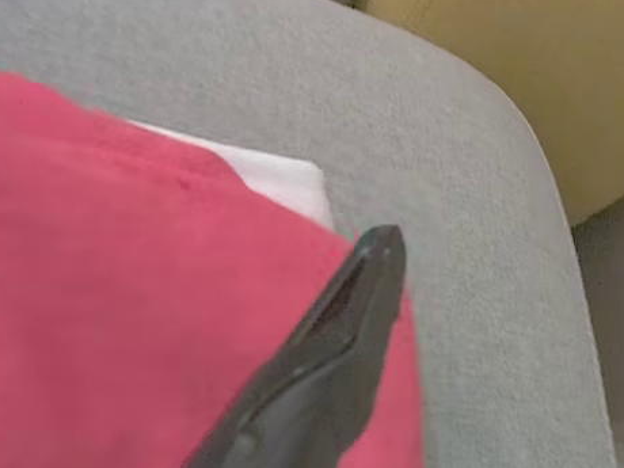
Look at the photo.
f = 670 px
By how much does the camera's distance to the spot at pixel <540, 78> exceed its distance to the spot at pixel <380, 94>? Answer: 12.2cm
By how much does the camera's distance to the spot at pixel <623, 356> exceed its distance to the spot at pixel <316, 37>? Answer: 24.2cm
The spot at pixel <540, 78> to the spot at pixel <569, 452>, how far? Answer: 28.5cm
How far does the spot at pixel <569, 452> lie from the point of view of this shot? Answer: 26.0cm
